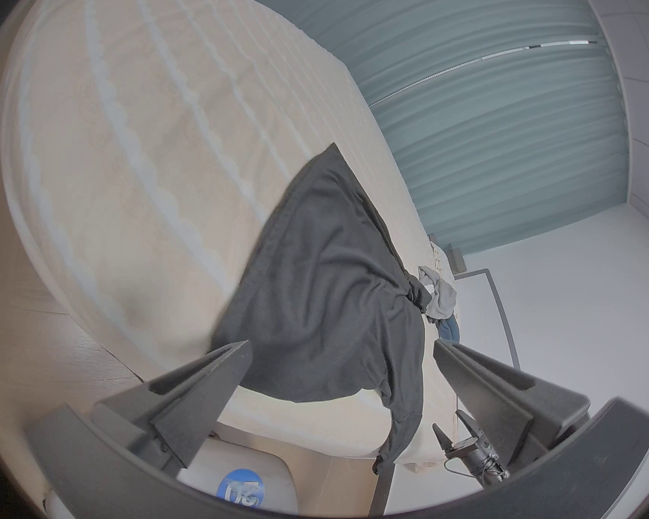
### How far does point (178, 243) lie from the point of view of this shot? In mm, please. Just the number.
122

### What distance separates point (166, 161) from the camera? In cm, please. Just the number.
12

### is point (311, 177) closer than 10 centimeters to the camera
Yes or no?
No

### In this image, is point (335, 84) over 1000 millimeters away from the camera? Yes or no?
No

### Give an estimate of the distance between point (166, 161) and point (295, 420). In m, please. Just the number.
0.25

